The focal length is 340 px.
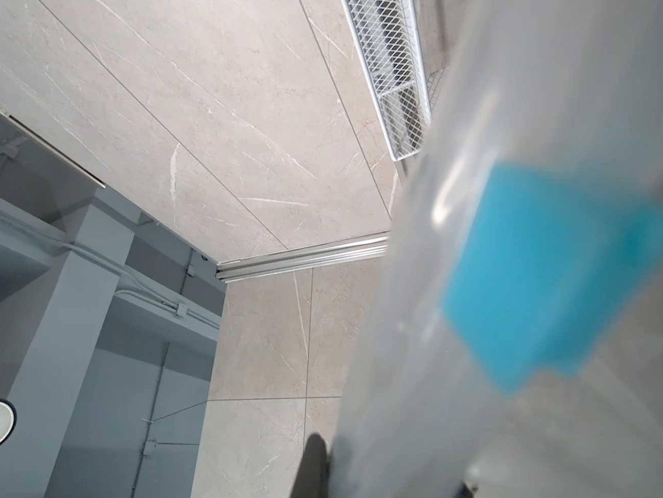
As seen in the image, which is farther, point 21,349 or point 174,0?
point 21,349

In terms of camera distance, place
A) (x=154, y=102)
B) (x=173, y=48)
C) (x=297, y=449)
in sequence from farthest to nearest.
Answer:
(x=297, y=449) > (x=154, y=102) > (x=173, y=48)

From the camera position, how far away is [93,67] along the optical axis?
16.89 inches

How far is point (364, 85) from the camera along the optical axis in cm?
43.6

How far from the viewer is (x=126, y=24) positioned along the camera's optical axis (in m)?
0.39

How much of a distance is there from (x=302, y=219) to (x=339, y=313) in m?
0.20

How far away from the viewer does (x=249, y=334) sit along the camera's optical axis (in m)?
0.76

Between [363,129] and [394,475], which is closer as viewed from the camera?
[394,475]

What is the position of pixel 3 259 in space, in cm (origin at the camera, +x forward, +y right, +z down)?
(150.9, -143.9, 4.4)

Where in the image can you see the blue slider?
(550, 276)

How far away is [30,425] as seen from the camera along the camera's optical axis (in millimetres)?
1287

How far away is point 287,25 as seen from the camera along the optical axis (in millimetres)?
381

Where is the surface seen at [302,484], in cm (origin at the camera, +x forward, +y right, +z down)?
(7.3, -0.6, 4.7)

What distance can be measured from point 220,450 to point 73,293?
1.28m

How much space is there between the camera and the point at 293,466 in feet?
1.99

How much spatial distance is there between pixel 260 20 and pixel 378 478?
42.2 centimetres

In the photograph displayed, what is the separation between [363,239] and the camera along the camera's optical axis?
0.74 m

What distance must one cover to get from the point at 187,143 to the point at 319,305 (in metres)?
0.39
